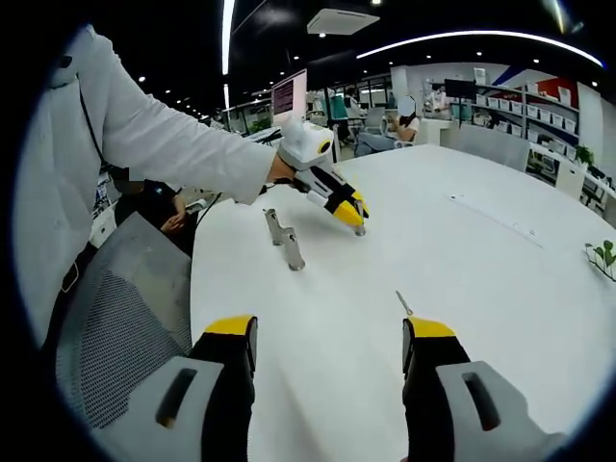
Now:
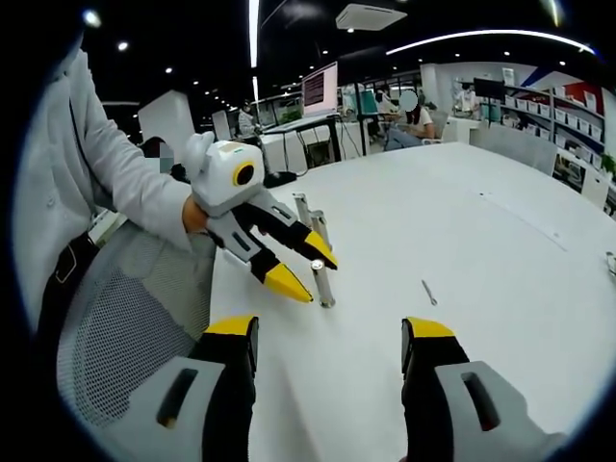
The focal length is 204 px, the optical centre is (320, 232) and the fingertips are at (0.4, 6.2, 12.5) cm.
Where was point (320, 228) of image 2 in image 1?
[291, 246]
